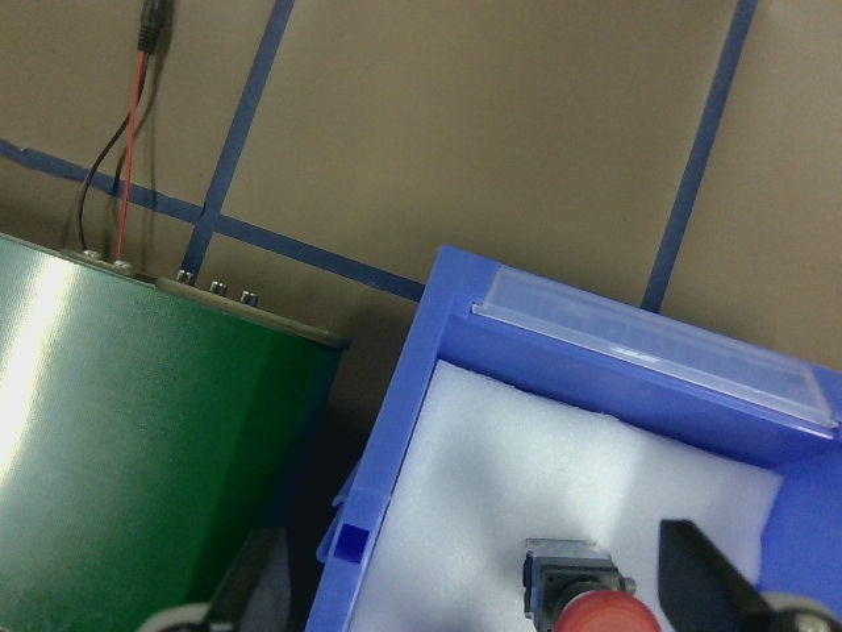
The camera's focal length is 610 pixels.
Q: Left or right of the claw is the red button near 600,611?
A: right
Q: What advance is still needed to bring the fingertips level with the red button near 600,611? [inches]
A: about 1.9 in
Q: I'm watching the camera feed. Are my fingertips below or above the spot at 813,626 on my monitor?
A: above
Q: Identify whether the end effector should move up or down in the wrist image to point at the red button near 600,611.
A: down
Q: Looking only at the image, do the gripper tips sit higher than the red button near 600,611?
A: yes
